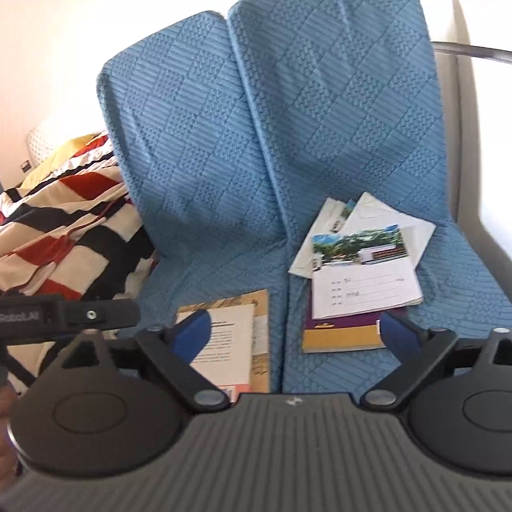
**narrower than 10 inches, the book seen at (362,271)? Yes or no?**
Yes

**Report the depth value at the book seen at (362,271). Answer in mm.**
I'd say 486 millimetres.

